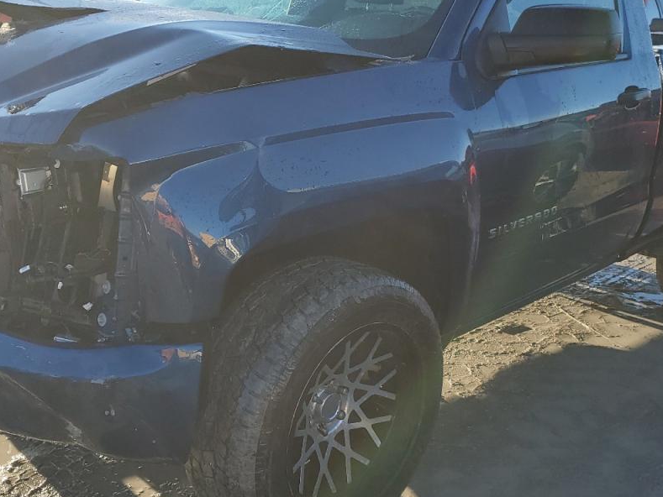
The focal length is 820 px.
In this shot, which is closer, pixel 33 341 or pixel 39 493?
pixel 33 341

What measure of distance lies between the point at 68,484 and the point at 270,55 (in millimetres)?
1648

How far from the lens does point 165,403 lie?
6.69ft

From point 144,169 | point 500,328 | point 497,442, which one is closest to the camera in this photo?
point 144,169

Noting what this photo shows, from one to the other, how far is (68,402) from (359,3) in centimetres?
181

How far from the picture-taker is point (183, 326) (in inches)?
83.4

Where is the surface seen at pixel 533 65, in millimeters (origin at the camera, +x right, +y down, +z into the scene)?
(715, -649, 3000)

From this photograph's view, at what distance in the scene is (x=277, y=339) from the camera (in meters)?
2.16

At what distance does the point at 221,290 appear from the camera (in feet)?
6.97

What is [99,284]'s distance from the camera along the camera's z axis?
211 centimetres

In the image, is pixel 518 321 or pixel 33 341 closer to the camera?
pixel 33 341

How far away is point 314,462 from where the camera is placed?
8.29 ft

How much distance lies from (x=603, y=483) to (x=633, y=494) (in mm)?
108

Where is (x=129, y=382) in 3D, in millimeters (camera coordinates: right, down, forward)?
(-504, 335, 2001)

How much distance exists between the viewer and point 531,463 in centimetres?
322

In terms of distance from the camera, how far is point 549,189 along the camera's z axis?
10.1ft

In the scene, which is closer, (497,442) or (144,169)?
(144,169)

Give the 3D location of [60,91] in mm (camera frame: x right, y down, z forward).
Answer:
(-709, -411, 2115)

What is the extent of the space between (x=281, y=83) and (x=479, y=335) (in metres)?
2.61

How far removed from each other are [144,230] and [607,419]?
8.07ft

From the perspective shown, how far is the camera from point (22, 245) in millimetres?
2186

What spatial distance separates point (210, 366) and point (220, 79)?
0.78m

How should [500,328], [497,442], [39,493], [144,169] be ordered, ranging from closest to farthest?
1. [144,169]
2. [39,493]
3. [497,442]
4. [500,328]
